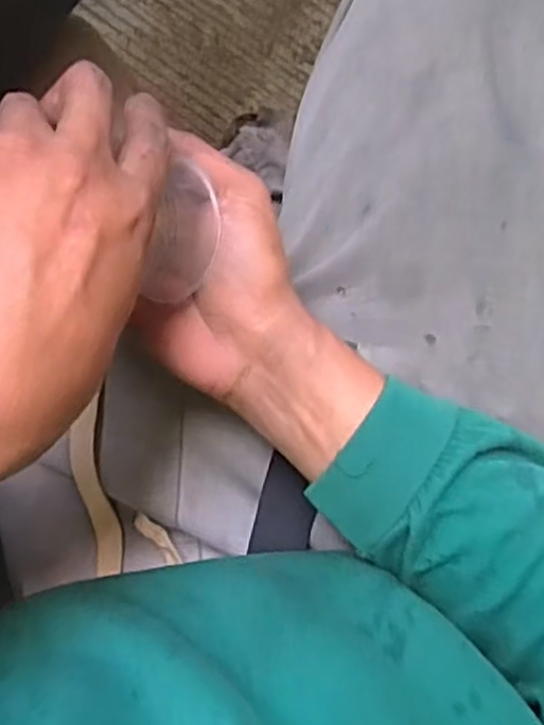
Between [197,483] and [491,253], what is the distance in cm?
19.8

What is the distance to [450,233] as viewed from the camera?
365mm

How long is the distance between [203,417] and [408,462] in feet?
0.433

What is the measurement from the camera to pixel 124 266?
23.4 centimetres

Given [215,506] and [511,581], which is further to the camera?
[215,506]

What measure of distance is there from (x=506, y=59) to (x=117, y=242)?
0.743 ft

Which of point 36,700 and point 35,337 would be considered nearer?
point 35,337

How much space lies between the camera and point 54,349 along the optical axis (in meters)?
0.206

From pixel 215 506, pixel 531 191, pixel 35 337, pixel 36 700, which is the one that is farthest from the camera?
pixel 215 506

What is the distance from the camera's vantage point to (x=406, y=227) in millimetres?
371

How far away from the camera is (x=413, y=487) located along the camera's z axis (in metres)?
0.326

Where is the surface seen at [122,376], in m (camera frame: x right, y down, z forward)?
(-0.087, 0.008, 0.417)

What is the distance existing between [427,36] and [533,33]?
0.048m

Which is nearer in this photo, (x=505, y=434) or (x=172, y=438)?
(x=505, y=434)

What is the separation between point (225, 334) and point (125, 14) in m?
0.560

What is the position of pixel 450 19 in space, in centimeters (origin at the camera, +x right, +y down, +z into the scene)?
(8.5, -16.6, 35.4)

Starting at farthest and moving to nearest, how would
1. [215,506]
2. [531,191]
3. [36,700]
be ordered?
[215,506] → [531,191] → [36,700]

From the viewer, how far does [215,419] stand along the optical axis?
413 millimetres

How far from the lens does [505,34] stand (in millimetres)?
351

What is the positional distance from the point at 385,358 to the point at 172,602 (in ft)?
0.550

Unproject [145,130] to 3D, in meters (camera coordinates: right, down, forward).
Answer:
(-0.049, -0.089, 0.273)

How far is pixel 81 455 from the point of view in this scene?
1.329ft

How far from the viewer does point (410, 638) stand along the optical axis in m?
0.320
